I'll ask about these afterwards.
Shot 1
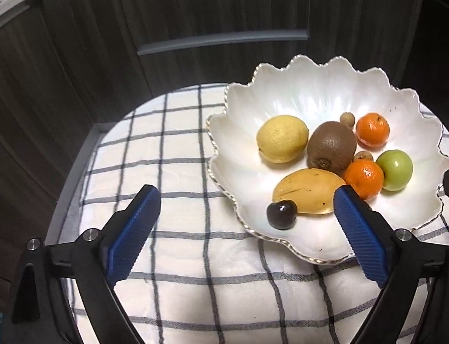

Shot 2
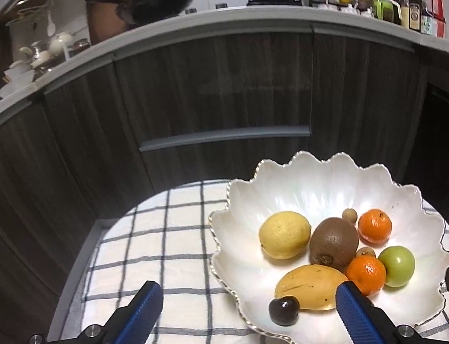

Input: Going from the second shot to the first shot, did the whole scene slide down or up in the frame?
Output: up
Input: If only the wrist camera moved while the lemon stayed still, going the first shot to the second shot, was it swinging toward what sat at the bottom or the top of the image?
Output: the top
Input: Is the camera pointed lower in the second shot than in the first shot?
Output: no
